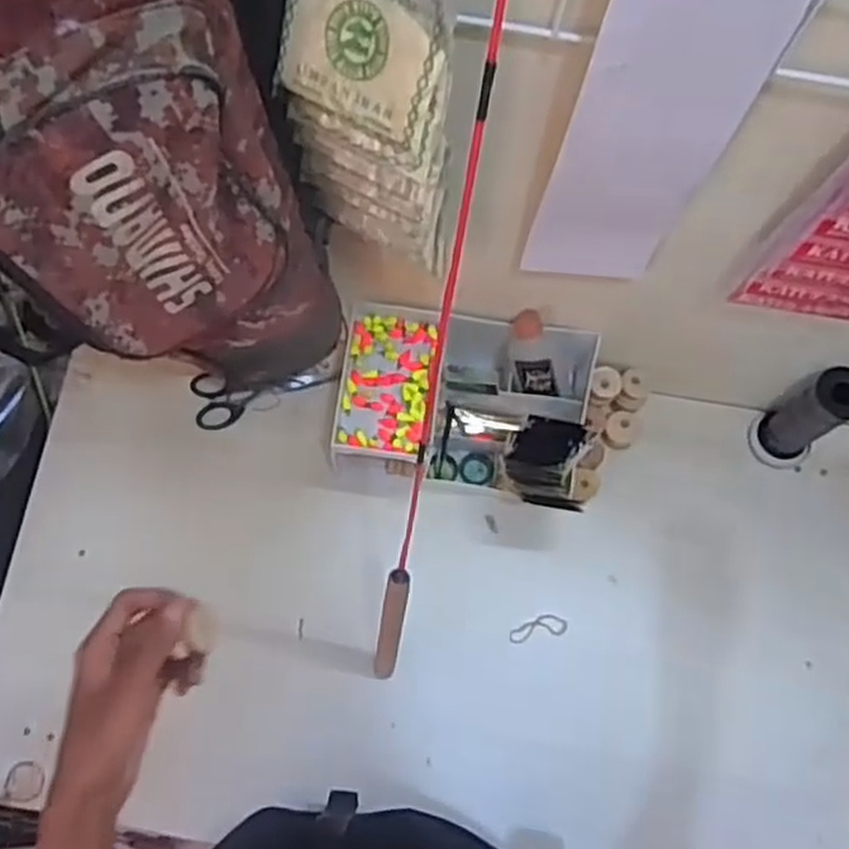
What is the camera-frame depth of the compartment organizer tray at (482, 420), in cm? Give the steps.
Edges: (336, 398), (590, 437)
Physical size parallel to the image plane: about 24.5 cm
Size in pixels = sqrt((590 - 336)^2 + (437 - 398)^2) = 257 px
Focal length: about 840 px
Depth = focal length * physical size / size in pixels = 840 * 24.5 / 257 = 80.1 cm
